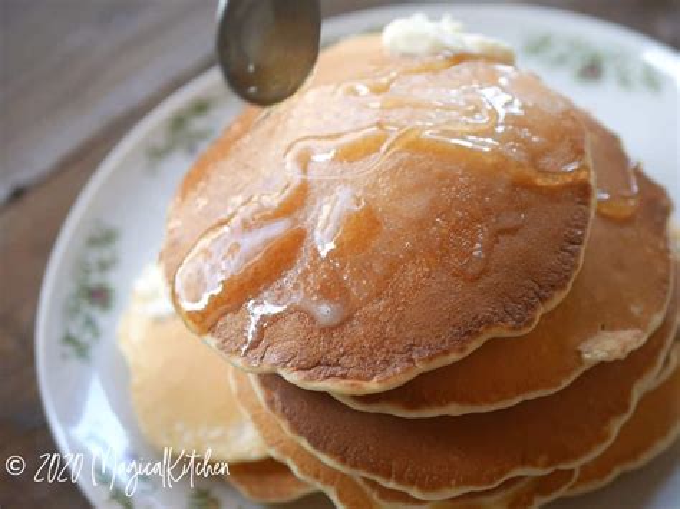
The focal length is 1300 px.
> I'm checking: the pancake seen at [382, 221] further than 5 inches from the camera? Yes or no?
Yes
> In this image, which is closer: the spot at pixel [324, 293] or the spot at pixel [137, 227]?
The spot at pixel [324, 293]
> How far from the spot at pixel [137, 227] is the butter pat seen at [441, 39]? Roughly is fine.
Approx. 5 inches
> How far into the scene is the butter pat seen at [441, 39], counting from the camera? Roughly is fine.
Approx. 14 inches
> What's the range from the camera to the spot at pixel [284, 336]? Roughly is fine.
Approx. 12 inches
